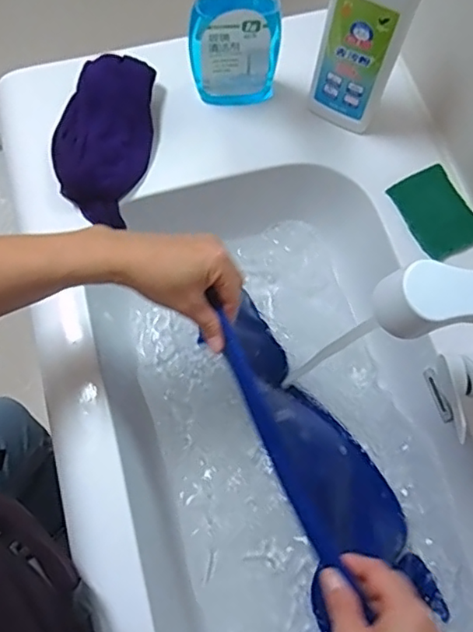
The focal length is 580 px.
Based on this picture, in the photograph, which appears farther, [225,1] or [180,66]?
[180,66]

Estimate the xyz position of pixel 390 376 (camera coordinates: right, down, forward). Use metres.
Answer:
(0.177, 0.069, 0.674)

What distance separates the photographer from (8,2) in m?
2.006

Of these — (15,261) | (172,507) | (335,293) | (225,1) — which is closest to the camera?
(15,261)

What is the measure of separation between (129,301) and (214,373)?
0.434 ft

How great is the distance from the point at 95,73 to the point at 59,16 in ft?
5.716

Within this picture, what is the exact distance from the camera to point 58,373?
57.0 centimetres

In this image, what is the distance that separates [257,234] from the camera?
2.379ft

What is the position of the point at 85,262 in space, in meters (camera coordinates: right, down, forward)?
(-0.115, -0.041, 0.437)

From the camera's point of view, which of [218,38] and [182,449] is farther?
[182,449]

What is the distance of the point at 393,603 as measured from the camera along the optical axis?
0.407 meters

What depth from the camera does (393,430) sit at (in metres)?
0.659

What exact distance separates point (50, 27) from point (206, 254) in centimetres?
201.6

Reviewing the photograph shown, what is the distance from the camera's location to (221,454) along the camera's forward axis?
656mm

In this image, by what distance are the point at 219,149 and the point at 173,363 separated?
25.6cm

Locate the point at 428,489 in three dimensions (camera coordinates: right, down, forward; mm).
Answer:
(205, 185, 631)

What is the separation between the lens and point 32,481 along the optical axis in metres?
0.831

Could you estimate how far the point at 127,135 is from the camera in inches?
24.41

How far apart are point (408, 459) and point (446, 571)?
0.376 ft

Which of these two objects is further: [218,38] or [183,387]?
[183,387]

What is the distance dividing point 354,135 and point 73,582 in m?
0.527

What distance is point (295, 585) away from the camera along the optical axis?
2.047 ft

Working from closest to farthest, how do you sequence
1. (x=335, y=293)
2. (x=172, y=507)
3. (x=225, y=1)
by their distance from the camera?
(x=225, y=1), (x=172, y=507), (x=335, y=293)
